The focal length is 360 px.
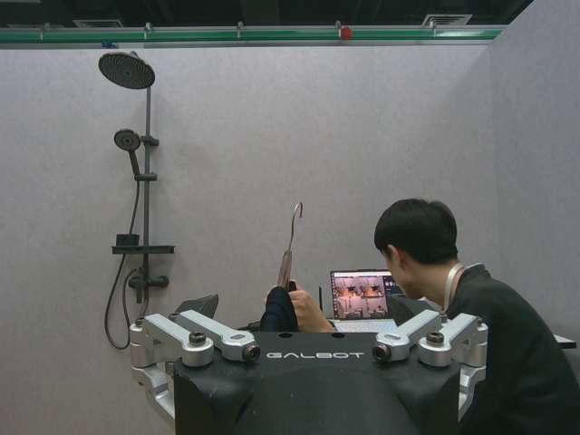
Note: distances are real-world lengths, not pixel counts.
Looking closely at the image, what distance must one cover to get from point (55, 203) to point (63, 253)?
25.9 cm

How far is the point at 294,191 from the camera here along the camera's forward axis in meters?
1.816

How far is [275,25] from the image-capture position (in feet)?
11.525

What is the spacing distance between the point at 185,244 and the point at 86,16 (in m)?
3.404

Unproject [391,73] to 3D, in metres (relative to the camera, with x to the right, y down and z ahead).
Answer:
(0.558, -0.771, 1.868)

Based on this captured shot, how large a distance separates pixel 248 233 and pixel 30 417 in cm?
139.0

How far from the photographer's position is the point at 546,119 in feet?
4.880

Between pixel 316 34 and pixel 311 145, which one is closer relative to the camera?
pixel 311 145

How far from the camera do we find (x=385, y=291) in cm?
159.0

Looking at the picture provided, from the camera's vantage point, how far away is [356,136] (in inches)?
72.49

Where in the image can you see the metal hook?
(294, 218)

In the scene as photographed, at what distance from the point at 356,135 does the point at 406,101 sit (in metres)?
0.327

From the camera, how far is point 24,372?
68.00 inches

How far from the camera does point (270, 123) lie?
72.42 inches

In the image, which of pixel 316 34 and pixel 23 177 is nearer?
pixel 23 177

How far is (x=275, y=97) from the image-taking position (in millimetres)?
1850

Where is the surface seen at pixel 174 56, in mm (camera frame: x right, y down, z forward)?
(-587, -859, 1858)
